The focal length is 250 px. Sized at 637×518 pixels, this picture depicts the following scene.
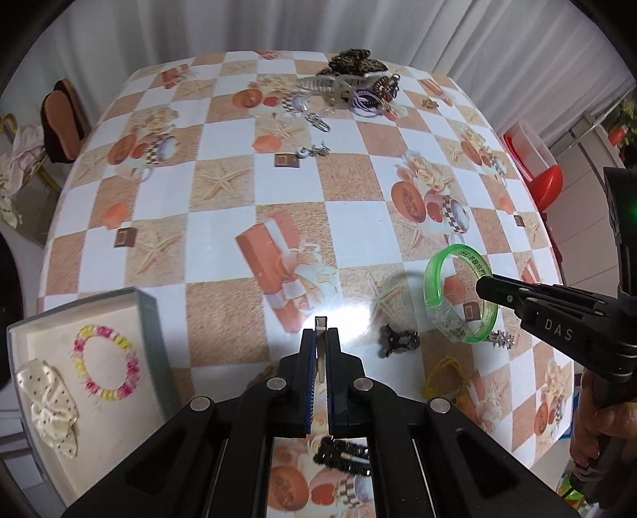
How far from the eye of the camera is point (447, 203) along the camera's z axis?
260mm

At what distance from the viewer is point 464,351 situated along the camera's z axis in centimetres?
20.6

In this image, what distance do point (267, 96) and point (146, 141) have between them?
17.0cm

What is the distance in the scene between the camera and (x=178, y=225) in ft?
0.624

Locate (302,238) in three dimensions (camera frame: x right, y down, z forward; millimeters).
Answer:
(-16, -29, 209)

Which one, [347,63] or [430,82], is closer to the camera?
[347,63]

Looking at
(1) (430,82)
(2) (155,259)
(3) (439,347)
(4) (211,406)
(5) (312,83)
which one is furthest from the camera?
(1) (430,82)

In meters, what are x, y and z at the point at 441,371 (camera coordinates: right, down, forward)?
(0.112, 0.092, 0.196)

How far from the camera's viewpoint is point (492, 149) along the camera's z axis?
335 mm

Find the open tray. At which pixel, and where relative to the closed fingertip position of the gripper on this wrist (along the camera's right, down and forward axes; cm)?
[147, 314], offset (-12.4, -0.4, 1.1)

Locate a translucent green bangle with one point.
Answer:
[458,295]

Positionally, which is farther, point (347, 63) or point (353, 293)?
point (347, 63)

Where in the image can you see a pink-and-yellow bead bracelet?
(107,362)

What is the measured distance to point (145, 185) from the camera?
193mm

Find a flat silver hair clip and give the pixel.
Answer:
(320, 346)

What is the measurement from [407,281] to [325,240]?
0.083 meters

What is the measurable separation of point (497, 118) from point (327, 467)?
1.239m

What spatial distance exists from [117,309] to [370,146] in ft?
1.027

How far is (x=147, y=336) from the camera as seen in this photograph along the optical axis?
0.133 metres

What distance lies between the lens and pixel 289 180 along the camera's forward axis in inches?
8.89

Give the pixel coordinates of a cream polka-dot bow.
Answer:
[49,406]

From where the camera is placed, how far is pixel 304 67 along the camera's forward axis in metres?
0.311
